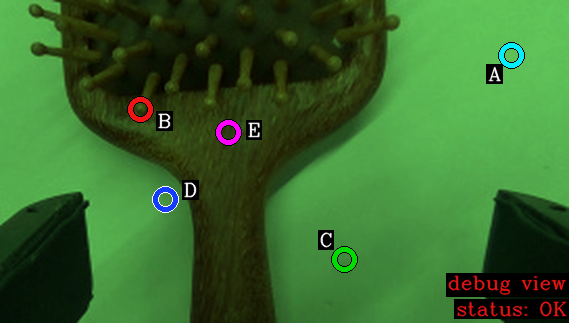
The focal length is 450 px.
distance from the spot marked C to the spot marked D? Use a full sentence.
The straight-line distance between the spot marked C and the spot marked D is 5.2 cm.
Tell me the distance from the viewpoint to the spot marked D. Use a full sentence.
The estimated depth of the spot marked D from the camera is 12.4 cm.
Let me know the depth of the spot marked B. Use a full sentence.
The distance between the lens and the spot marked B is 9.7 cm.
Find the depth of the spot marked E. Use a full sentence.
From the lens, the spot marked E is about 11.1 cm away.
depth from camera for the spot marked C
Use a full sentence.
The depth of the spot marked C is 12.1 cm.
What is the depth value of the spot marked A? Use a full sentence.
The camera is separated from the spot marked A by 13.0 cm.
